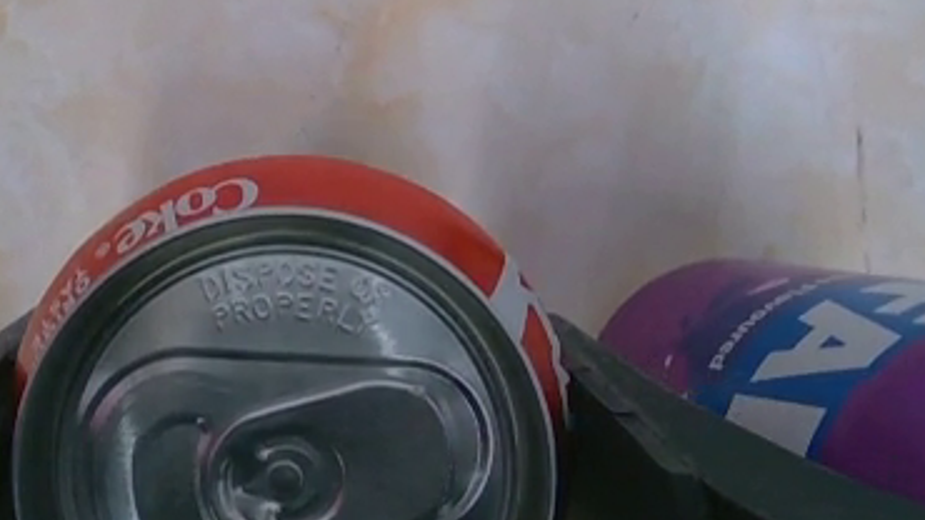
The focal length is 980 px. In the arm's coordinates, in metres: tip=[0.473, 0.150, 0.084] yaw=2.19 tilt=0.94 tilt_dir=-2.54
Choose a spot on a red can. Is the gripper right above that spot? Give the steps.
Red can: at (286, 446)
Spot straight below the gripper: (302, 336)
Error right in the image ~ -0.002 m
Error up in the image ~ -0.008 m
Image right, in the arm's axes = (cos(yaw), sin(yaw)) = (cos(2.19), sin(2.19)) = (-0.580, 0.814)
Image up, in the arm's axes = (-sin(yaw), cos(yaw)) = (-0.814, -0.580)
Move = error right * image right + error up * image up = -0.002 * (-0.580, 0.814) + (-0.008) * (-0.814, -0.580) = (0.008, 0.003) m
Target = tip + move = (0.473, 0.150) + (0.008, 0.003) = (0.481, 0.153) m
Distance to move = sqrt(0.008**2 + 0.003**2) = 0.009 m
Lined up (within 0.02 m)? 0.009 < 0.02, so yes
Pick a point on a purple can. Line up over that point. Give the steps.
Purple can: at (853, 376)
Spot straight below the gripper: (302, 336)
Error right in the image ~ 0.069 m
Error up in the image ~ -0.004 m
Image right, in the arm's axes = (cos(yaw), sin(yaw)) = (cos(2.19), sin(2.19)) = (-0.580, 0.814)
Image up, in the arm's axes = (-sin(yaw), cos(yaw)) = (-0.814, -0.580)
Move = error right * image right + error up * image up = 0.069 * (-0.580, 0.814) + (-0.004) * (-0.814, -0.580) = (-0.037, 0.058) m
Target = tip + move = (0.473, 0.150) + (-0.037, 0.058) = (0.436, 0.208) m
Distance to move = sqrt((-0.037)**2 + 0.058**2) = 0.069 m
Lined up before the move (within 0.02 m)? 0.069 >= 0.02, so no
